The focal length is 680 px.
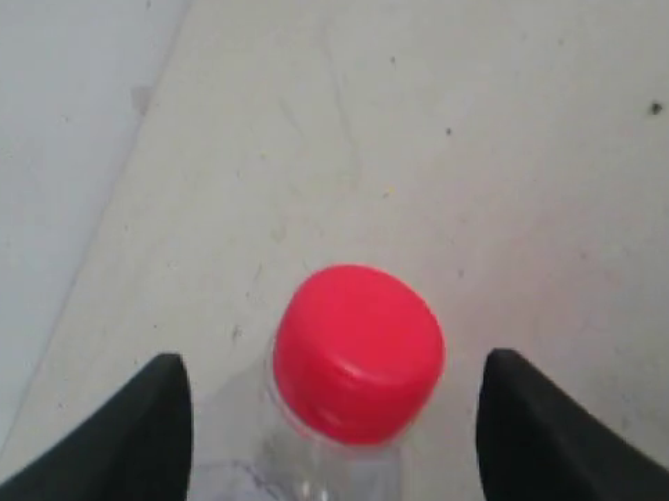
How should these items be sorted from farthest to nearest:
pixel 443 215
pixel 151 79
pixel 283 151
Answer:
pixel 151 79, pixel 283 151, pixel 443 215

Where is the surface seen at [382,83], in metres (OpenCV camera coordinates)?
(0.012, -0.041, 0.167)

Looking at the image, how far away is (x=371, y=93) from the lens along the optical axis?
171 millimetres

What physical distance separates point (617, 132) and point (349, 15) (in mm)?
84

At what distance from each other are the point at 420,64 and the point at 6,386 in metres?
0.564

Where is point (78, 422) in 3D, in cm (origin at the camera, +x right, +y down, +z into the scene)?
(-17.4, 11.7, 47.2)

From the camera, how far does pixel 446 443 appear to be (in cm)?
11.3

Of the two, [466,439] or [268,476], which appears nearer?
[466,439]

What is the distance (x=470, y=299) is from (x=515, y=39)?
2.17 inches

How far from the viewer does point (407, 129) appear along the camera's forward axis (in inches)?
6.35

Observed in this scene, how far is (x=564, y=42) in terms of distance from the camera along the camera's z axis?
12.4 centimetres

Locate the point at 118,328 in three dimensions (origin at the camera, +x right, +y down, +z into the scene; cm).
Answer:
(-11.9, 4.3, 37.9)

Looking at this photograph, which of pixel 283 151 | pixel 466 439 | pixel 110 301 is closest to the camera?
pixel 466 439

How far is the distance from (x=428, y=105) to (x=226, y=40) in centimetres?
10.8

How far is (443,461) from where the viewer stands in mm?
163

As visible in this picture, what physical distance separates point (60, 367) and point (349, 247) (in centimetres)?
39.4

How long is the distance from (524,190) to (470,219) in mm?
16

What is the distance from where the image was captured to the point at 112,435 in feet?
0.296

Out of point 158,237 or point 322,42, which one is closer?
point 322,42

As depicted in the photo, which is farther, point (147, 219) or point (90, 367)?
point (90, 367)

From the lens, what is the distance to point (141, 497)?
7.7 centimetres

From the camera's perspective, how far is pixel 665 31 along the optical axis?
0.356 feet

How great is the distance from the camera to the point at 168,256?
0.305m
